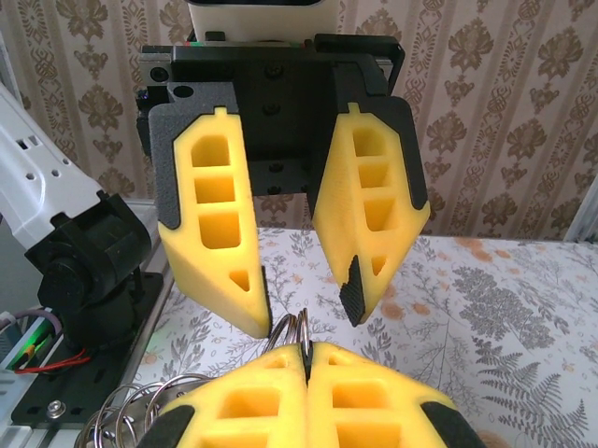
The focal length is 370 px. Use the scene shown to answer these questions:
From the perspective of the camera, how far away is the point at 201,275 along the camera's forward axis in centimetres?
9.7

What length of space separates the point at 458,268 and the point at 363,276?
1.607 feet

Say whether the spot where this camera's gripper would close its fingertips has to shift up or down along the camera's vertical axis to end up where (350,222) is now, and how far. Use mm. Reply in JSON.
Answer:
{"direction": "up", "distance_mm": 36}

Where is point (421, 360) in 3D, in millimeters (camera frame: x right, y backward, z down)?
(128, -388, 147)

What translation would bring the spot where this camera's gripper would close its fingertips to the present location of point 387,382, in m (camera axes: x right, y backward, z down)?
(0.015, 0.024, -0.005)

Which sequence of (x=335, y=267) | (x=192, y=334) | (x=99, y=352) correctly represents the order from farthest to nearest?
(x=192, y=334) > (x=99, y=352) > (x=335, y=267)

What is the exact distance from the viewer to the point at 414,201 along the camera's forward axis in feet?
0.368

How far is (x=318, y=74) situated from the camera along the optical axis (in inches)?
4.94

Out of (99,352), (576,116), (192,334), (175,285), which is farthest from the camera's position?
(576,116)

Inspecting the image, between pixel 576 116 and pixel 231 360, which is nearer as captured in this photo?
pixel 231 360

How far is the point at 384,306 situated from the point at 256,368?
404 mm

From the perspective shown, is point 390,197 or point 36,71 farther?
point 36,71

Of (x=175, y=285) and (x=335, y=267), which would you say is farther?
(x=175, y=285)

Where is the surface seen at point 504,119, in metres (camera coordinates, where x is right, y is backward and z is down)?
(0.338, -0.604, -0.174)

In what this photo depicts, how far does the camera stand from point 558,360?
40.0 cm

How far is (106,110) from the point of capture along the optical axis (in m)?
0.578

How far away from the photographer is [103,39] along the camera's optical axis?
0.527 meters

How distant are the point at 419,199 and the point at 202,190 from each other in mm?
65

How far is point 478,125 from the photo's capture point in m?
0.609

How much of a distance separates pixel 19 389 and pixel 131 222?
0.180 m

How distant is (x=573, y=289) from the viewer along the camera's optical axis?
51.5 centimetres

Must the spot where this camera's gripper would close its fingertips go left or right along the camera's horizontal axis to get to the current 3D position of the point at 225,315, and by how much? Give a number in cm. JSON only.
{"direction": "left", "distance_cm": 2.3}

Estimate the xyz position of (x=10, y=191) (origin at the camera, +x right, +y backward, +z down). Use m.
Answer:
(-0.222, -0.275, -0.024)

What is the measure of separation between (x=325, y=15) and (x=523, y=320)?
0.465 m

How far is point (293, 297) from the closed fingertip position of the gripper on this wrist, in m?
0.372

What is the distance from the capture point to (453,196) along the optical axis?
2.211ft

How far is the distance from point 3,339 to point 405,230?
1.450ft
